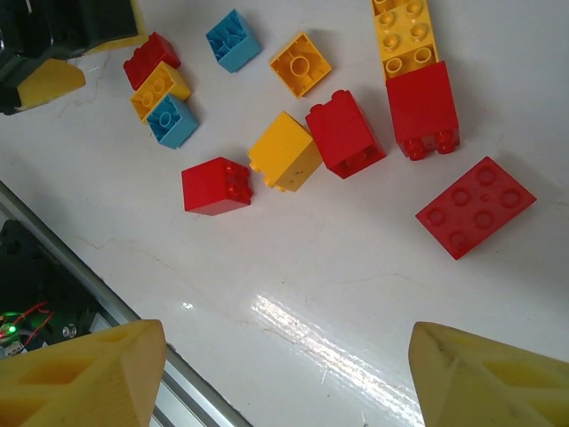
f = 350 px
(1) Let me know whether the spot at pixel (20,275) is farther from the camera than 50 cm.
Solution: no
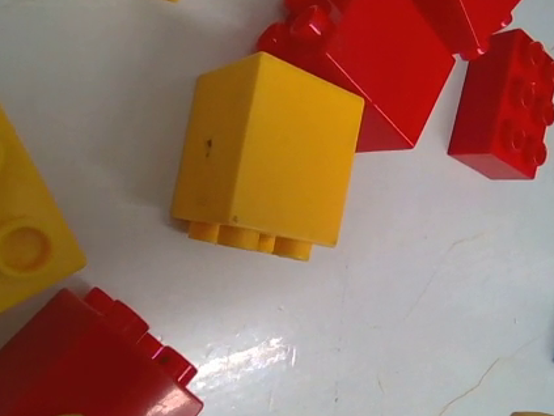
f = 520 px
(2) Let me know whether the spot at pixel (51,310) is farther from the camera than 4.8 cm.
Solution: yes
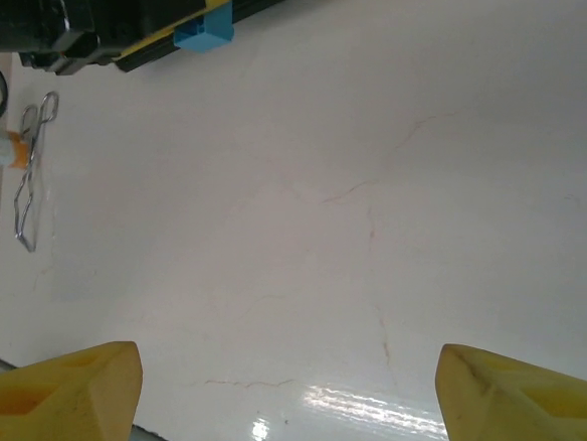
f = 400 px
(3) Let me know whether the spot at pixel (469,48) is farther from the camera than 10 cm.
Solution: yes
